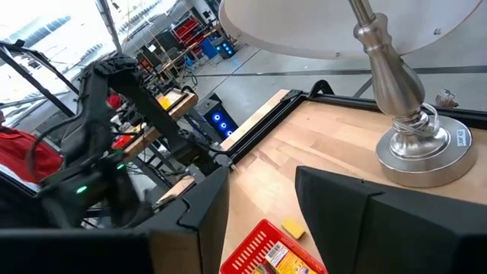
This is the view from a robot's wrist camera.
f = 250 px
the yellow block at <294, 229> vertical offset from gripper line, end-effector frame (cm; positive means down) ... 25.8
end effector to the red tray at <242, 262> axial (cm) ... 21.8
lateral correction for the red tray at <242, 262> (cm; count left as positive) ... 1.1
Up or down in image to aim the fingers at the red tray at <242, 262> ... down
left or right from the gripper to the yellow block at <294, 229> ... right
forward reach from the fingertips to the yellow block at <294, 229> (cm) ... 25.9
